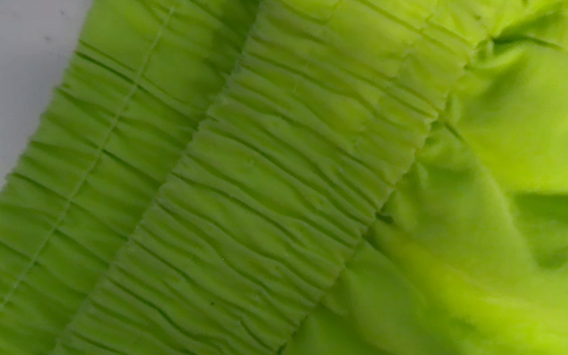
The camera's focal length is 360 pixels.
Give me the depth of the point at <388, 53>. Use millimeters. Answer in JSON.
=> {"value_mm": 85}
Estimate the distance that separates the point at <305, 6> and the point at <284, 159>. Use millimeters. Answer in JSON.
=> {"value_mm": 33}
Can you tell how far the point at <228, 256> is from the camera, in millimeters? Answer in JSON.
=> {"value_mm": 87}
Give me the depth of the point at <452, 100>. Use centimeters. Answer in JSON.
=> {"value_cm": 10}
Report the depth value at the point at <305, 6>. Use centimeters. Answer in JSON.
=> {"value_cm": 9}
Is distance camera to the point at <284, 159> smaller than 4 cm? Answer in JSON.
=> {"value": false}
